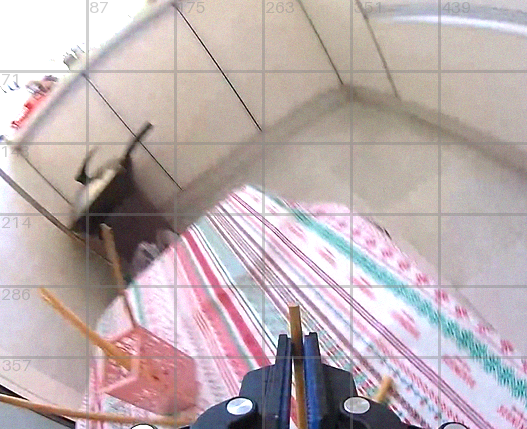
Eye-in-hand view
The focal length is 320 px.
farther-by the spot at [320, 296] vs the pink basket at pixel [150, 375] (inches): 2.2
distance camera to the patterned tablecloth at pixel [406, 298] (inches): 10.9
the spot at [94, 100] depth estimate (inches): 39.4
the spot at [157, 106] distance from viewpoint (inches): 43.0
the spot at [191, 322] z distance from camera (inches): 16.5
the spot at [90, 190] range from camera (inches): 36.0
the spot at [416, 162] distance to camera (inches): 31.7
